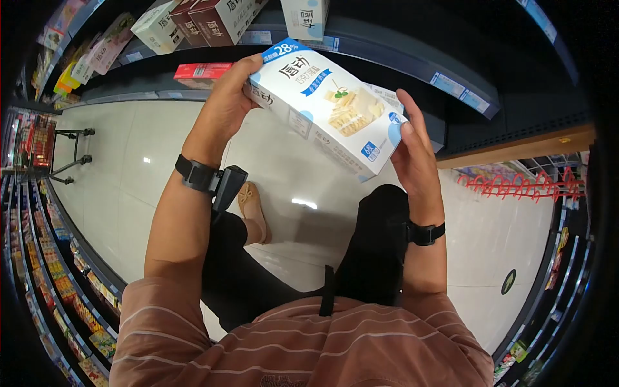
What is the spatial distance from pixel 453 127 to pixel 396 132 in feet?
1.68

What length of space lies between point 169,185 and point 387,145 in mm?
297

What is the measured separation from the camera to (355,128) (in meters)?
0.23

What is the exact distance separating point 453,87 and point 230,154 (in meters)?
0.80

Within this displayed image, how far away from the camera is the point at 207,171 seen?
254 millimetres

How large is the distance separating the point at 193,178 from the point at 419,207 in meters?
0.34

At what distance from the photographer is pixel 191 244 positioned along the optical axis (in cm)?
25.1

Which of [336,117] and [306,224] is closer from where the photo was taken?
[336,117]

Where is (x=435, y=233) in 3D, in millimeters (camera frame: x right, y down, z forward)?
(228, 69, 266)

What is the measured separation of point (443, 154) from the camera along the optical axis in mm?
544

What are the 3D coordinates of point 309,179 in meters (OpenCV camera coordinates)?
(0.045, -0.050, 0.772)

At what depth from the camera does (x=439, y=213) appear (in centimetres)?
26.1

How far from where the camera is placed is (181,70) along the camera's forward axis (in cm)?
48.7

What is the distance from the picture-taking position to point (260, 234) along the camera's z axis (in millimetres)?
667

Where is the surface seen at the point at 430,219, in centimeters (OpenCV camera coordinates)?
(21.4, 4.4, 26.6)

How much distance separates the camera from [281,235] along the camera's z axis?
769 mm

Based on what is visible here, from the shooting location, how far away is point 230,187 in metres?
0.27

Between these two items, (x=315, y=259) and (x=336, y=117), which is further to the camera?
(x=315, y=259)

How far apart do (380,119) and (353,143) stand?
56 mm

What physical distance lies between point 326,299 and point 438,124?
645mm
